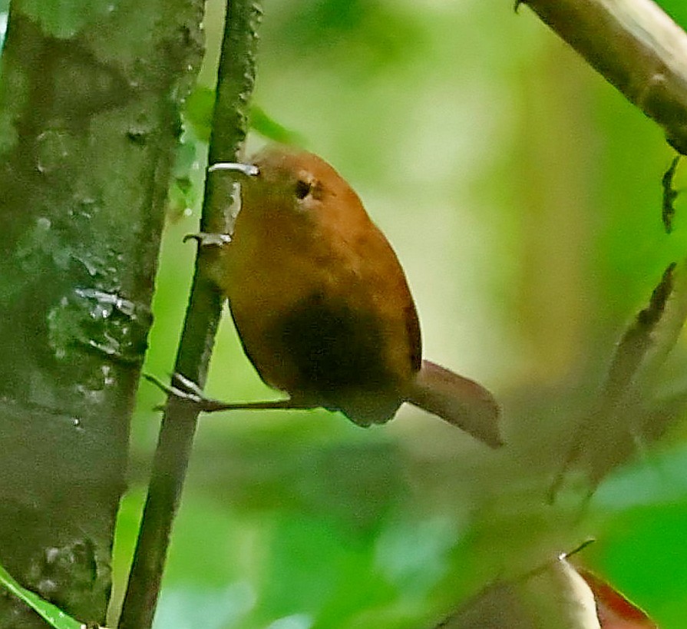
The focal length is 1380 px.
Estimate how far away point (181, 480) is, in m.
0.419
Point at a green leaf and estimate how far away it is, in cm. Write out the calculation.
Pixel: (257, 118)
Edges: (185, 107), (302, 137)
Apparent span = √((302 - 185)² + (137 - 107)²) = 121 px
Actual span ≈ 3.6 cm
Depth = focal length · actual span / apparent span = 1380 · 3.6 / 121 = 41.1 cm
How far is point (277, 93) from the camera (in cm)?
45.5
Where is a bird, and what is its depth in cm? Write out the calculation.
Pixel: (329, 301)
Edges: (221, 163), (490, 446)
Apparent span = √((490 - 221)² + (446 - 163)²) = 390 px
Actual span ≈ 11.2 cm
Depth = focal length · actual span / apparent span = 1380 · 11.2 / 390 = 39.6 cm
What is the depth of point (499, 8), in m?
0.473
